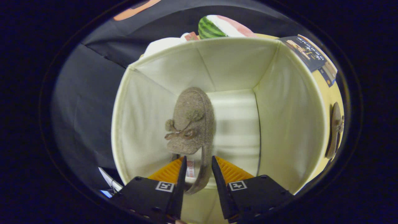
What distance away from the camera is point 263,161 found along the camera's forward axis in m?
0.149

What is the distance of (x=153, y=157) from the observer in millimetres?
138

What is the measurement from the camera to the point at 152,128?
0.489ft

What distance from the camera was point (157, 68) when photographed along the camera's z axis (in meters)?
0.115

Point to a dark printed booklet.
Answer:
[311, 53]

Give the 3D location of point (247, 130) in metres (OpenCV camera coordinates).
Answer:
(0.096, 0.039, 0.195)

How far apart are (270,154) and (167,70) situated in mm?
221

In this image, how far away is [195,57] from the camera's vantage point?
0.100 meters

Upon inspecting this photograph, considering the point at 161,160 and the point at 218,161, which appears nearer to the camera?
the point at 218,161

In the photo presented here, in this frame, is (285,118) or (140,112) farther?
(140,112)

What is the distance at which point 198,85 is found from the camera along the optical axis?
18.3 centimetres

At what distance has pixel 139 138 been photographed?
0.387ft

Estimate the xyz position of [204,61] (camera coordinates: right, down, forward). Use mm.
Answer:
(4, -75, 109)

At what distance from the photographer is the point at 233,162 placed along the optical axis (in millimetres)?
190

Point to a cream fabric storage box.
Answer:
[289,124]

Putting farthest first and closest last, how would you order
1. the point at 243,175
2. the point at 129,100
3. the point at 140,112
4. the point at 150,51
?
the point at 150,51
the point at 140,112
the point at 129,100
the point at 243,175

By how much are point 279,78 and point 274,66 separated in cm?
1.9

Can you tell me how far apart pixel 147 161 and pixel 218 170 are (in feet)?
0.360

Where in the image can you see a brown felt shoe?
[191, 124]

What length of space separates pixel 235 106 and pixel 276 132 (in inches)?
4.51
